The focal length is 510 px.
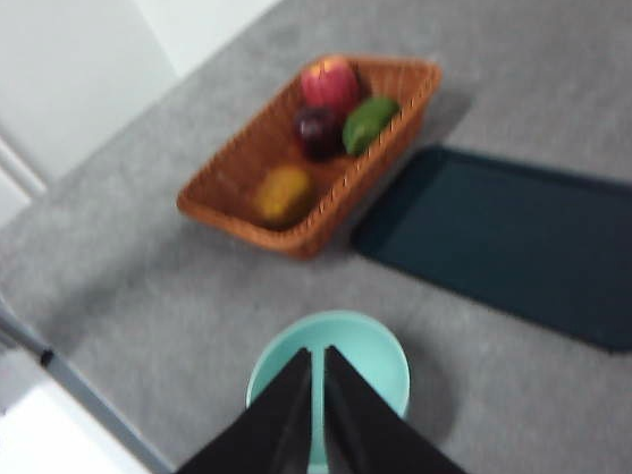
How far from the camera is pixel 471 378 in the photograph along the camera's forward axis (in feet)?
1.276

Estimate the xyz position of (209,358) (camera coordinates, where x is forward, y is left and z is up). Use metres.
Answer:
(0.481, 0.100, -0.115)

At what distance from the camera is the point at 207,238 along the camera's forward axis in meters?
0.597

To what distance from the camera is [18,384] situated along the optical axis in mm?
536

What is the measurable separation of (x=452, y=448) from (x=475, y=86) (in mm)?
432

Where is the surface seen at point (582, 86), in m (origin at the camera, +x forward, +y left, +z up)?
(0.561, -0.290, 0.164)

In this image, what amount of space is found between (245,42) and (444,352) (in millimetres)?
710

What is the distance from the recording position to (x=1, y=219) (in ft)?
4.523

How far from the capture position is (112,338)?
1.766 feet

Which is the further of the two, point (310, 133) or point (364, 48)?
point (364, 48)

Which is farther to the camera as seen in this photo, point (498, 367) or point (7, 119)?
point (7, 119)

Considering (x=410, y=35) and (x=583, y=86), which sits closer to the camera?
(x=583, y=86)

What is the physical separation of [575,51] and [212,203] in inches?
18.06

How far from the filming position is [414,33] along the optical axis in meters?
0.750

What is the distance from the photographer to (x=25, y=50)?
4.210 ft

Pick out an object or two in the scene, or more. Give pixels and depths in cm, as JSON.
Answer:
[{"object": "flat dark tray", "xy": [515, 243], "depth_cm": 45.2}]

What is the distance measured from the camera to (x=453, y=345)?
412 mm

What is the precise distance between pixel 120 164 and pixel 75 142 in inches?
31.19
